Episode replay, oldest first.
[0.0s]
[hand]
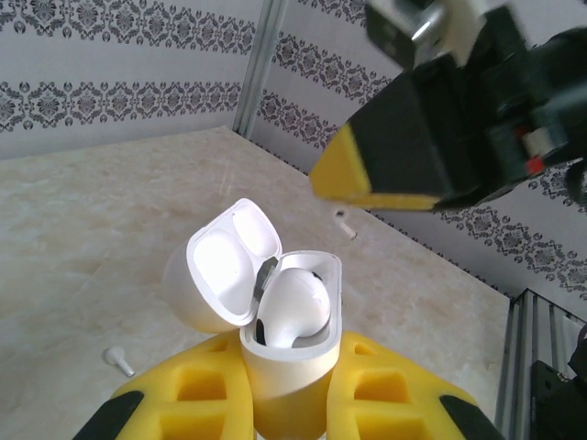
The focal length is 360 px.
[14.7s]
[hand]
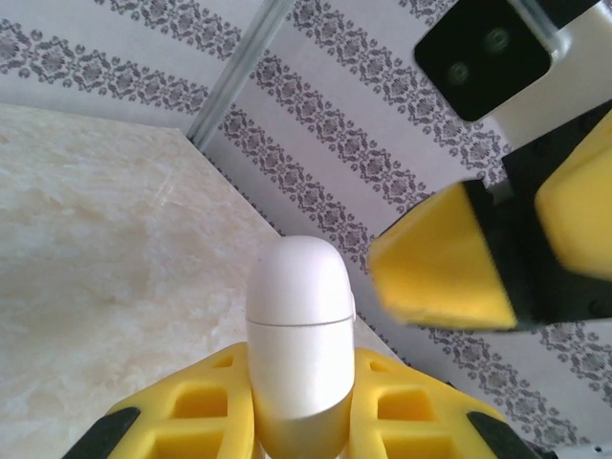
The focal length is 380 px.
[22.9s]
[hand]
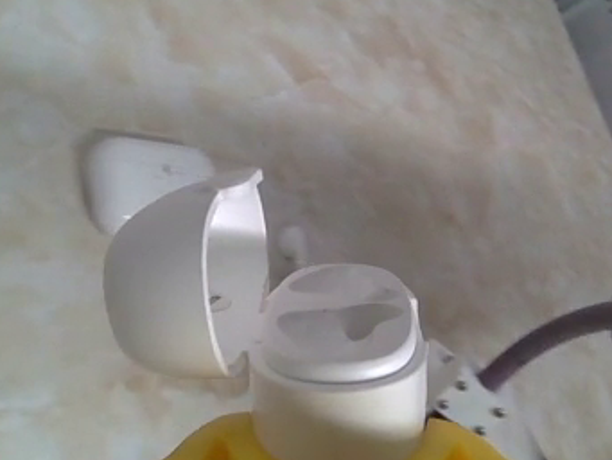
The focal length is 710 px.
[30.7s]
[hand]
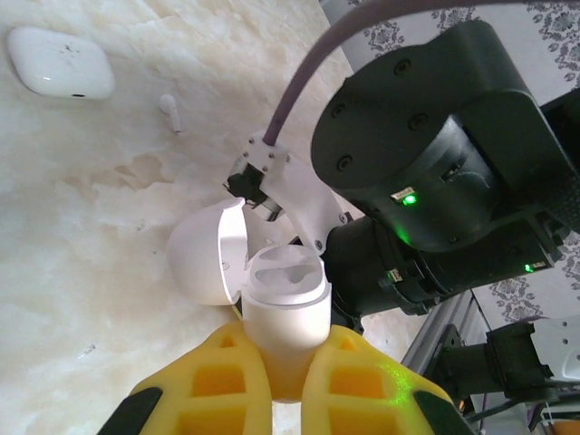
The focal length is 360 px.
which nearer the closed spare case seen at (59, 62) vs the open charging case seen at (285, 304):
open charging case
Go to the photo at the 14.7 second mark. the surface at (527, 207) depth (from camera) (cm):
14.5
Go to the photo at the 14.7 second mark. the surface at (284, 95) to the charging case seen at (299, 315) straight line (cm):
76.0
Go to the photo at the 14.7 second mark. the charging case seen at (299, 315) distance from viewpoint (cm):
6.4
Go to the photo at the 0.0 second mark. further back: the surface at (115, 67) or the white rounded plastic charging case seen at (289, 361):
surface at (115, 67)
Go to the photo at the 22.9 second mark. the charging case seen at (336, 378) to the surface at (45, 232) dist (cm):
22.6
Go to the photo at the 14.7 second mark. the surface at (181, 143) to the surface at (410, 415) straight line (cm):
76.5
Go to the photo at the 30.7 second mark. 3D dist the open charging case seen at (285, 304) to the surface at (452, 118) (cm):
7.3
